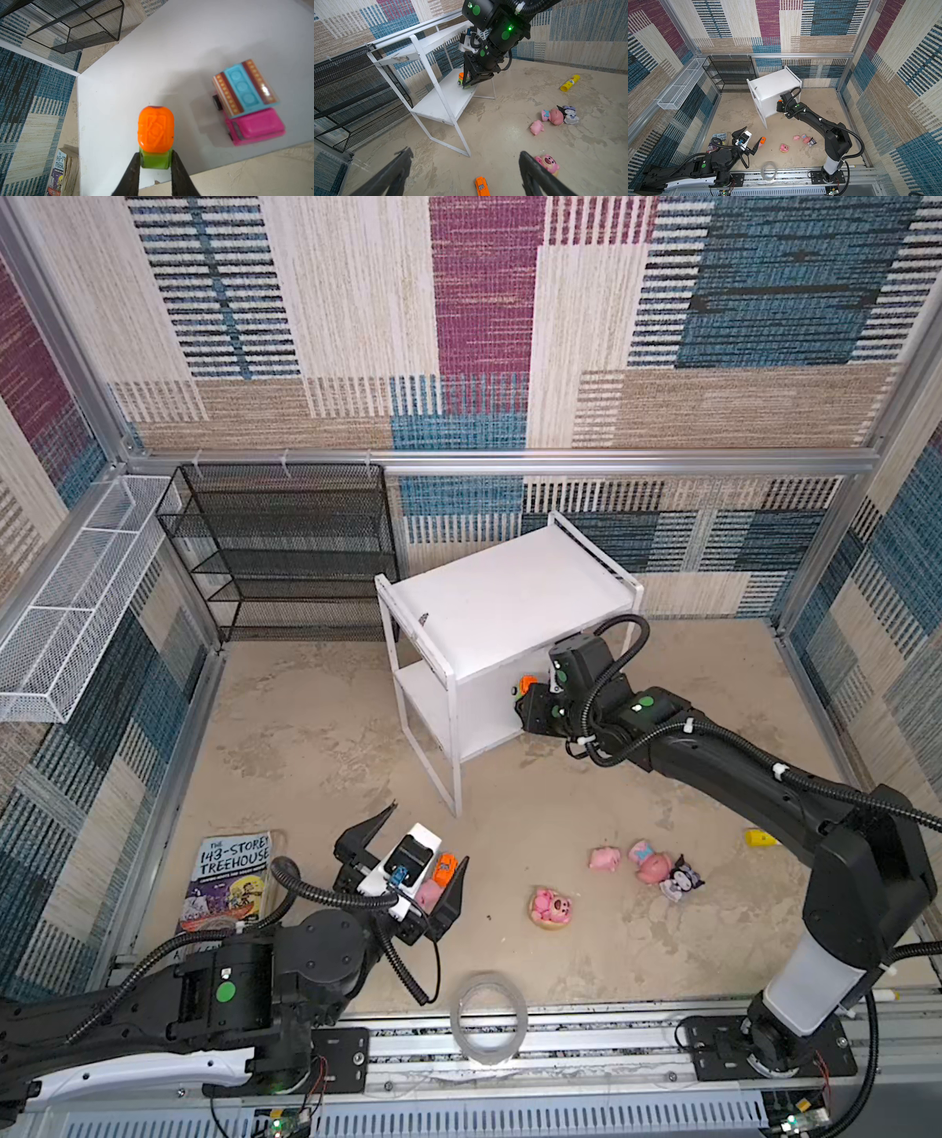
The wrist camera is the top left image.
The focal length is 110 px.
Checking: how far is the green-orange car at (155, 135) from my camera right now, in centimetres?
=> 7.2 cm.
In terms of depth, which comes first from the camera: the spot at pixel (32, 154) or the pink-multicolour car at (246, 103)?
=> The pink-multicolour car at (246, 103).
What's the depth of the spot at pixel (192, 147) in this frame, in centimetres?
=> 10.2 cm.
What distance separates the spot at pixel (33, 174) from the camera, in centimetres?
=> 47.7 cm.
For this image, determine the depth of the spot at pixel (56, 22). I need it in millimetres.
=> 383 mm.
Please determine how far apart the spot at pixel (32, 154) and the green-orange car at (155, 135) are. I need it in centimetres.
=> 69.4 cm.
